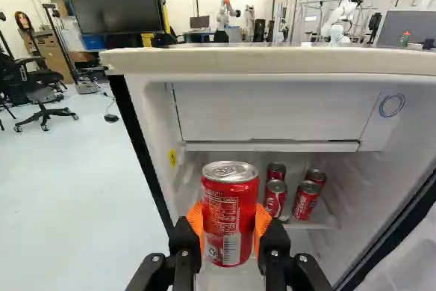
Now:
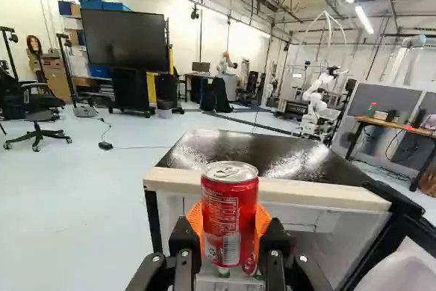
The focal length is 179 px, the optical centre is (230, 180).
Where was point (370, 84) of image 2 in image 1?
[402, 11]
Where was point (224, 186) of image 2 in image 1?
moved
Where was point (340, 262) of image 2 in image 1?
[395, 184]
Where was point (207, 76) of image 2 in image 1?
[207, 32]
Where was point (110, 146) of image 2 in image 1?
[116, 118]
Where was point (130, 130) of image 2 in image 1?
hidden
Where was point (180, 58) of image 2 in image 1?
[176, 15]
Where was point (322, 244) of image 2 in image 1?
[367, 166]
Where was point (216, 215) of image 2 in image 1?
moved
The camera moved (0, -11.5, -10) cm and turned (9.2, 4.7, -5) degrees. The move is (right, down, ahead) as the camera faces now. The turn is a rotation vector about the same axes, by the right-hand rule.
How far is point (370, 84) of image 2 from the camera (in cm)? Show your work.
In image 1: (402, 11)
Lens distortion: too large to triangulate
Estimated depth ≈ 255.5 cm
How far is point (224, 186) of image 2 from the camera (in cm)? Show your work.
In image 1: it moved, so can't triangulate
Estimated depth ≈ 15.2 cm
